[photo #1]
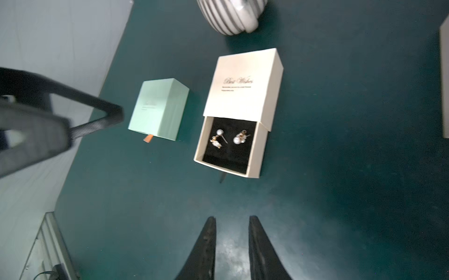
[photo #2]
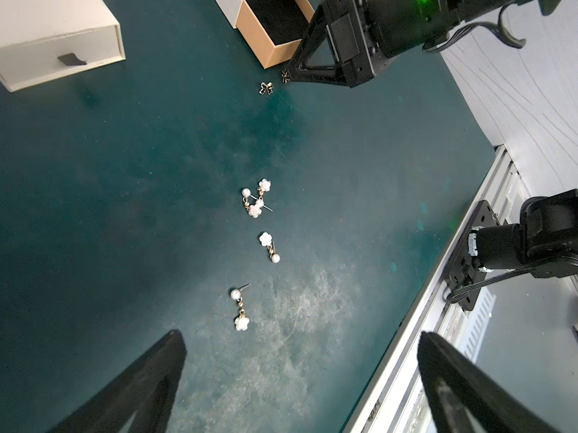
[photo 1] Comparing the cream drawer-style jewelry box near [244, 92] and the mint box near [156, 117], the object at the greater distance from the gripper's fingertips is the mint box.
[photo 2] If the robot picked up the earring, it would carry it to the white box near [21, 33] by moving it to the left in the frame.
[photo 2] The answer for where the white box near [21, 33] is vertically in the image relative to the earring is up.
